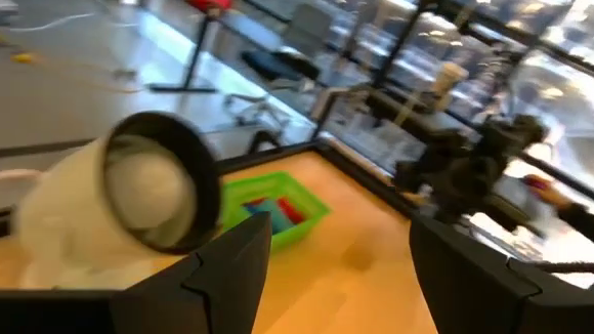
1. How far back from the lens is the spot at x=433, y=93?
I'd say 148.4 centimeters.
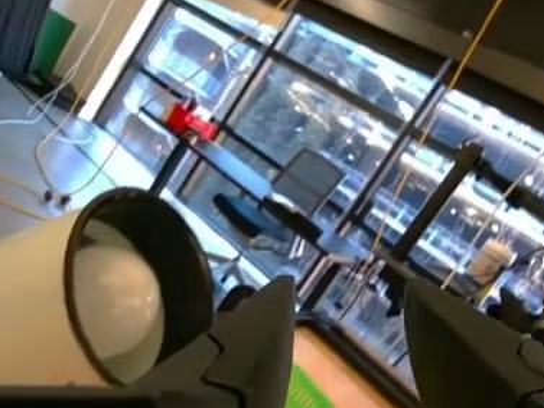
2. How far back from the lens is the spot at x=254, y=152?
I'd say 417.4 centimeters.
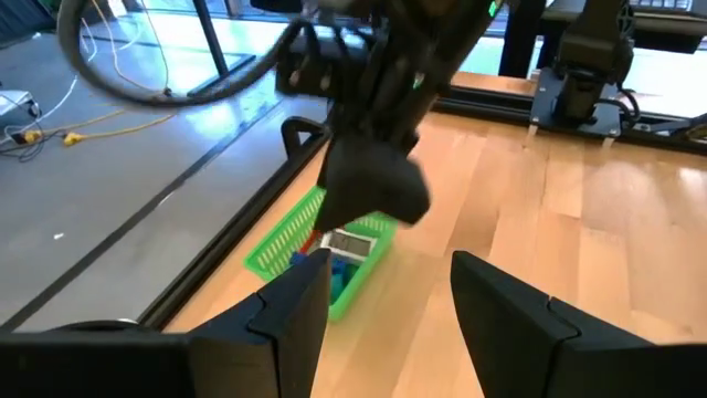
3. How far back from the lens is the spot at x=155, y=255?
I'd say 159.1 centimeters.
